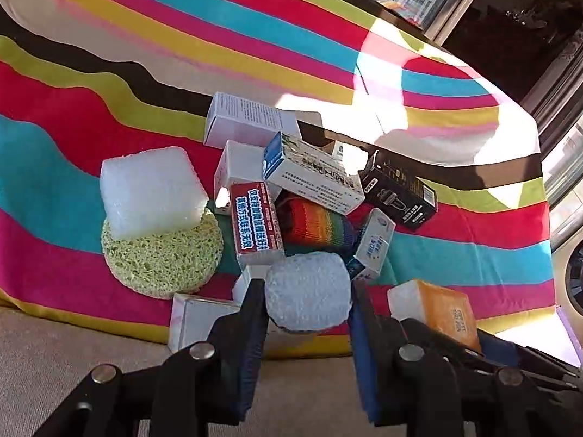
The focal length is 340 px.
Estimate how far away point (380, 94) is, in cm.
53.4
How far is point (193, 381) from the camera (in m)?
0.066
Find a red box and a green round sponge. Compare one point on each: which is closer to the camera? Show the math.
Red box: at (250, 205), depth ~ 20.5 cm
Green round sponge: at (160, 266), depth ~ 17.3 cm
Comparison: 17.3 < 20.5
Closer to the camera: green round sponge
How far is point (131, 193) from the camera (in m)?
0.165
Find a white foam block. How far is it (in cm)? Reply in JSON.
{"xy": [151, 190], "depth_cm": 17.2}
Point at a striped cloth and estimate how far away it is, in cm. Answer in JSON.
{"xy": [91, 38], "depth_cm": 26.7}
